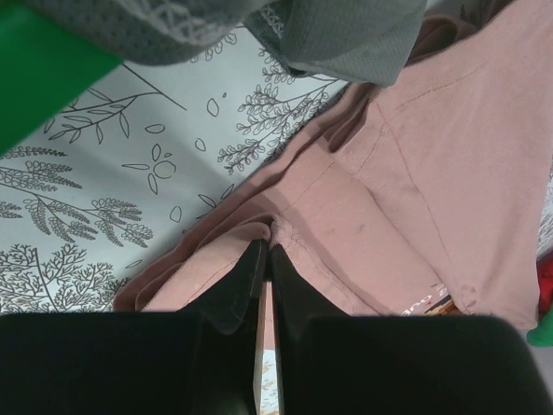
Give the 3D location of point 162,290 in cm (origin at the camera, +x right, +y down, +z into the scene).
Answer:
(-5.3, 3.9, 17.0)

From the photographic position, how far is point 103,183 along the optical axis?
126 mm

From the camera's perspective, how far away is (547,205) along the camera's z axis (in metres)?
0.36

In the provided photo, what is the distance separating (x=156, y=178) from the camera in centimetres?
13.4

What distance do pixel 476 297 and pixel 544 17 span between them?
0.35 m

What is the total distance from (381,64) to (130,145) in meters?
0.09

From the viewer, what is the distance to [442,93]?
162mm

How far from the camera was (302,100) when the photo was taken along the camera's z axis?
0.459 feet

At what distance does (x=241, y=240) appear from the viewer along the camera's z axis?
169 mm

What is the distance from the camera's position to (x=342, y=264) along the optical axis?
0.25m

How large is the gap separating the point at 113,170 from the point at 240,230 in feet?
0.21

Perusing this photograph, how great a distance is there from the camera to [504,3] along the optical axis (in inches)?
5.63

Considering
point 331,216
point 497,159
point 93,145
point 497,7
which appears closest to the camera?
point 93,145

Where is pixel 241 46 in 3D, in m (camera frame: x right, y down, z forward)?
(-0.011, -0.051, 0.114)

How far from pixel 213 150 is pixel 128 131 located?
0.03 meters

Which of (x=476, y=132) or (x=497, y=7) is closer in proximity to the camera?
(x=497, y=7)

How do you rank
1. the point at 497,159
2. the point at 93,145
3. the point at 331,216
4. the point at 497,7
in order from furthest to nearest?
the point at 497,159 → the point at 331,216 → the point at 497,7 → the point at 93,145

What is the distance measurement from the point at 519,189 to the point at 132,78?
0.29m

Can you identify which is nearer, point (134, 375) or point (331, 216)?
point (134, 375)

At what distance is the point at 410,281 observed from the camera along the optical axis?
0.33 m

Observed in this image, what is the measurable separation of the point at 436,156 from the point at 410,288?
0.17 m

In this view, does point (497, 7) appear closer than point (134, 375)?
No

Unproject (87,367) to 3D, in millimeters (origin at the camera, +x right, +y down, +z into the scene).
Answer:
(-16, 13, 30)
